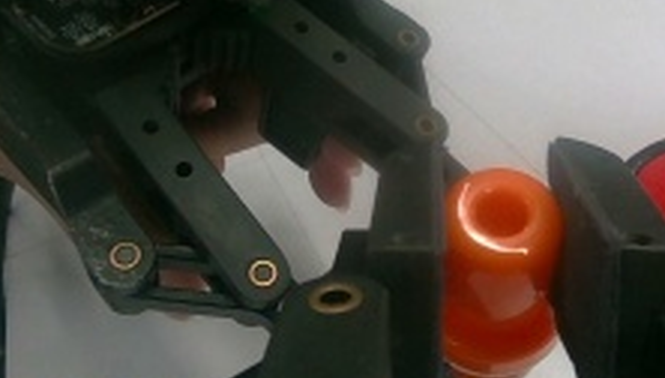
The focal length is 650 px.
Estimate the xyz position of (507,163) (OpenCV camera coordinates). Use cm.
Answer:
(7.2, -1.0, 25.8)

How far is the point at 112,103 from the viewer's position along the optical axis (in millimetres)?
124

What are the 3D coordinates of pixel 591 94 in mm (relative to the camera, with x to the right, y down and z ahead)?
(118, -43, 280)

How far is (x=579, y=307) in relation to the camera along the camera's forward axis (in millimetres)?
76

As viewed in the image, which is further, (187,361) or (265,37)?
(187,361)

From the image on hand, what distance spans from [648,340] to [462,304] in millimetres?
29

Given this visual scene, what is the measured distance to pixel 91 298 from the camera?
25.6 cm

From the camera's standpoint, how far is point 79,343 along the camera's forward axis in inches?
9.48

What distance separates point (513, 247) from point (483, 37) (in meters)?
0.28

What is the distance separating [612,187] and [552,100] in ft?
0.72

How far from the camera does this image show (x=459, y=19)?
0.35 m

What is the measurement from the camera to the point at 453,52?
33.1 centimetres

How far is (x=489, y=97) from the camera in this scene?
0.968 ft

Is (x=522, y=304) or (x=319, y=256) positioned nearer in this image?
(x=522, y=304)

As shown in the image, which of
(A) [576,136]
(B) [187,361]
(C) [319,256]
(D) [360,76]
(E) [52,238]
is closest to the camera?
(D) [360,76]

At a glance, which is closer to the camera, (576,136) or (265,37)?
(265,37)

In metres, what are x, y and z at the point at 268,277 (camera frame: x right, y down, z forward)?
(-0.010, 0.015, 0.116)

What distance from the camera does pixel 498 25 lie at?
34.2 cm

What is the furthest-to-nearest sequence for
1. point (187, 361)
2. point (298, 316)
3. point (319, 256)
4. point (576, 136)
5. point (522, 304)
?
point (576, 136) → point (319, 256) → point (187, 361) → point (522, 304) → point (298, 316)

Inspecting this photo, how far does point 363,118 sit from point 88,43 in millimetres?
53

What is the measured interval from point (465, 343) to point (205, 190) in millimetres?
53

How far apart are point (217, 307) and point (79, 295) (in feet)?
0.50

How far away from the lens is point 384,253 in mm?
70
